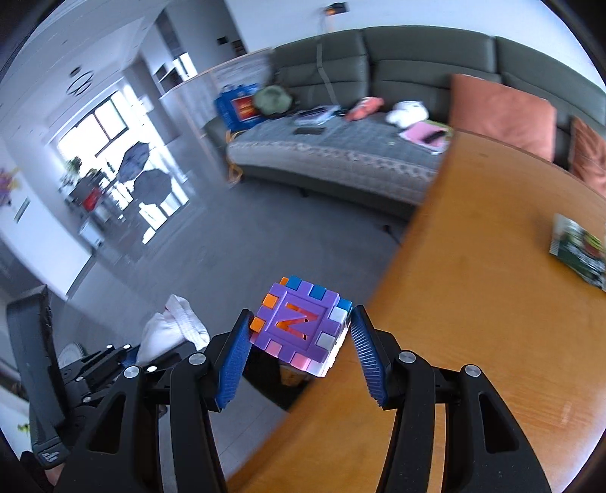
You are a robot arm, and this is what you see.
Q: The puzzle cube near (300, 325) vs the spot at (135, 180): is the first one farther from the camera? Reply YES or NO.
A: NO
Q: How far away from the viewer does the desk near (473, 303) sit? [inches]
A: 7.0 in
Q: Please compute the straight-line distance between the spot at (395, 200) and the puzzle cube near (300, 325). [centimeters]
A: 88.1 cm
